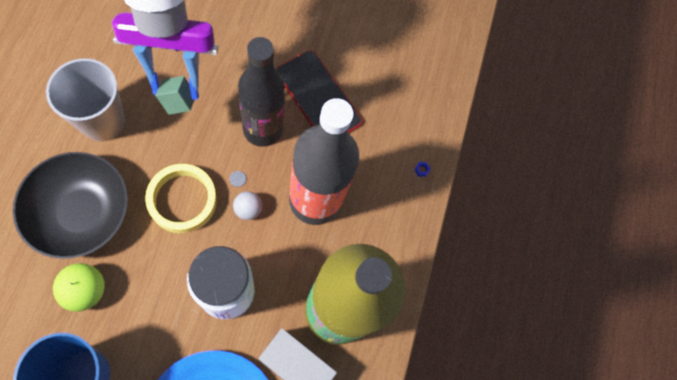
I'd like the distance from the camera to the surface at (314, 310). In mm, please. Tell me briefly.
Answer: The depth is 670mm.
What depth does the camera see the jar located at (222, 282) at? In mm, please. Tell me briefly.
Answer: Roughly 679mm.
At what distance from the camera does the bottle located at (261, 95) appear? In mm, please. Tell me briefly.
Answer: I'd estimate 731mm.
